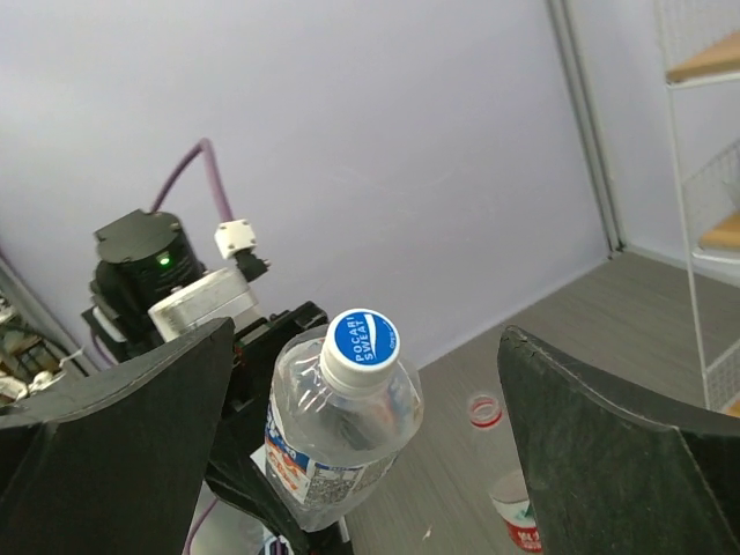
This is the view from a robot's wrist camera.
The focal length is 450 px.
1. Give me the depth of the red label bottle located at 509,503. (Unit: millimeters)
Looks like 424mm.
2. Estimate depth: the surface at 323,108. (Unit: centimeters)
Approximately 75.2cm.
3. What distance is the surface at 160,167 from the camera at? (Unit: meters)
0.719m, roughly.
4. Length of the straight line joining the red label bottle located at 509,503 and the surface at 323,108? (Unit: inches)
24.8in
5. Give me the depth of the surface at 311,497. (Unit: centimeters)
Somewhere near 22.9cm.
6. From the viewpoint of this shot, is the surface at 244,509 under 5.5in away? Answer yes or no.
No.
